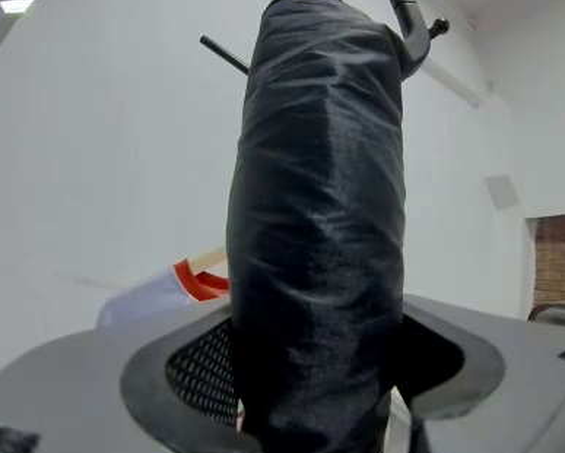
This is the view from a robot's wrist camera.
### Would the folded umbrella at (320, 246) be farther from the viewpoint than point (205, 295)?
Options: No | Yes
No

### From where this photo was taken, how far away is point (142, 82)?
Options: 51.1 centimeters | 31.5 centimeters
51.1 centimeters

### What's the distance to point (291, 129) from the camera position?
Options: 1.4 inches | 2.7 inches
2.7 inches

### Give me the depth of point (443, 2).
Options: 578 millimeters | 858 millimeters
858 millimeters

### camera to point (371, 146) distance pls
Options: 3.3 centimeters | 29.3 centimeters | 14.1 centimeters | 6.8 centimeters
6.8 centimeters

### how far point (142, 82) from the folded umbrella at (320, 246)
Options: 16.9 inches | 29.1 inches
29.1 inches

